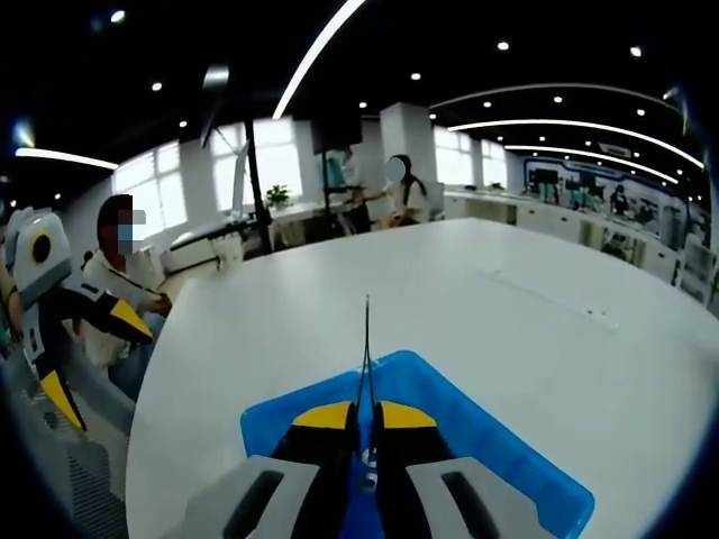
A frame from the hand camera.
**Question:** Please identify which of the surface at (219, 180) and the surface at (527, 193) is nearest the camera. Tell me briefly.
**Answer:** The surface at (219, 180) sits closer.

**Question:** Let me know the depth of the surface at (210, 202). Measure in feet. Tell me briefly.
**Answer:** About 10.8 feet.

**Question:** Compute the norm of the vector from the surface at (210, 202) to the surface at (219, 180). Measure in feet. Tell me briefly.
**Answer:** Roughly 1.4 feet.

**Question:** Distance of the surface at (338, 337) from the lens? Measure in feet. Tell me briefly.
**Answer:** That's 0.9 feet.

